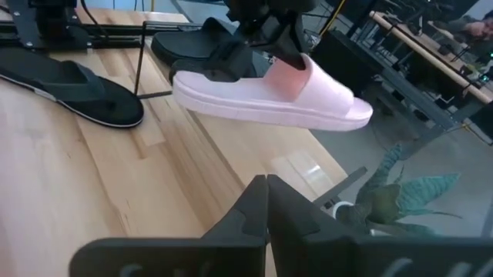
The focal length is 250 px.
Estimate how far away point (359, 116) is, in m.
0.311
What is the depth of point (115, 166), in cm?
43.6
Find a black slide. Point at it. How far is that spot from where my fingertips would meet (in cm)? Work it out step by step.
Where the fingertips would meet: pixel (268, 182), depth ≈ 10.9 cm
Black slide: pixel (62, 81), depth ≈ 45.7 cm
Forward = object depth − fingertip depth = 45.7 − 10.9 = 34.8 cm
Right of the fingertips ≈ -34.5 cm
Down from the fingertips ≈ -12.6 cm
Straight-line distance = √(forward² + right² + down²) = √(34.8² + (-34.5)² + (-12.6)²) = 50.6 cm
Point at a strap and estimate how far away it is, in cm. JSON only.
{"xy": [86, 91], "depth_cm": 45.8}
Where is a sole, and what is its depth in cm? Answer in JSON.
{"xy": [285, 118], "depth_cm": 29.0}
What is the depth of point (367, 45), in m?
2.433
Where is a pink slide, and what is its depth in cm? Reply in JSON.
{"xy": [295, 98], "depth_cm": 28.2}
